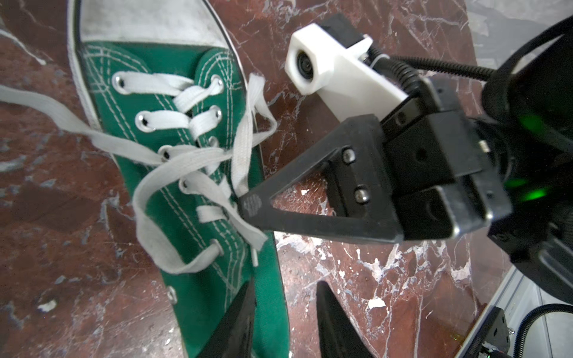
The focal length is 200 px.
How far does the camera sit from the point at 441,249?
0.942 ft

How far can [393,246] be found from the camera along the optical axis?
238mm

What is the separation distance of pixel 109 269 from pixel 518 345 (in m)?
0.588

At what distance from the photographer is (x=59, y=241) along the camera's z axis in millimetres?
110

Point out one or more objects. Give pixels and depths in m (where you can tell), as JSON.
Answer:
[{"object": "white lace", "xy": [240, 161]}, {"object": "white toe cap", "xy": [148, 21], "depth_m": 0.100}]

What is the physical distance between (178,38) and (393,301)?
301mm

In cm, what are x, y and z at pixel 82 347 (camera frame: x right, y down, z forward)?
(-11.3, 8.8, 11.2)

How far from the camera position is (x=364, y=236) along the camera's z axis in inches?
3.83

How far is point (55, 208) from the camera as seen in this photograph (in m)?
0.110

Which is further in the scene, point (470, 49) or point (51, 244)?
point (470, 49)

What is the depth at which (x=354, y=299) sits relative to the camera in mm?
205

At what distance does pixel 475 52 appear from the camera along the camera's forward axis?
38.7 cm

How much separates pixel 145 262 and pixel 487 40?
2.183 ft

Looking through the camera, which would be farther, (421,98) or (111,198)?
(111,198)

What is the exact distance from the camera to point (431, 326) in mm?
264

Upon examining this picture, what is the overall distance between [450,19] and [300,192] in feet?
1.352

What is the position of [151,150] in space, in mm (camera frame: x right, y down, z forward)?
(-66, -13, 100)

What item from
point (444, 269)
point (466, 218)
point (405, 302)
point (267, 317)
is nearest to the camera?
point (466, 218)
